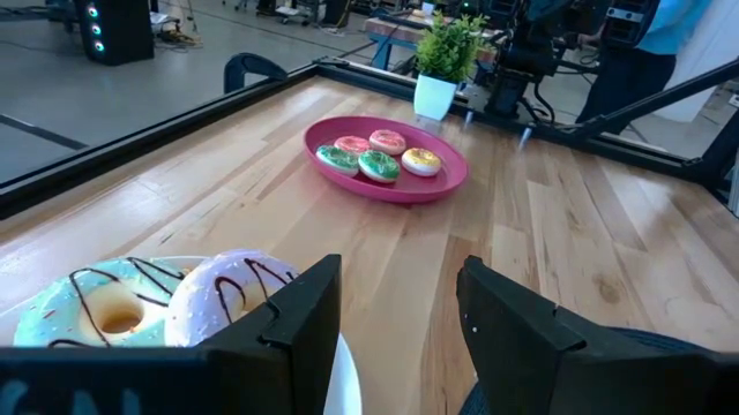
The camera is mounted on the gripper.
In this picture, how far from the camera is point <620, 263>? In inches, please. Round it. Roughly 15in from the viewpoint.
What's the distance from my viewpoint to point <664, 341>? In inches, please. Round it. Estimated at 12in.
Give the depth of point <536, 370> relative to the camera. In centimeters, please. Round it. It's 7cm away.
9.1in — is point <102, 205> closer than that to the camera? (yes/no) No
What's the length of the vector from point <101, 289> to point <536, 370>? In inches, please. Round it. Close to 7in.
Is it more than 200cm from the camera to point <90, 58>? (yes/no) Yes
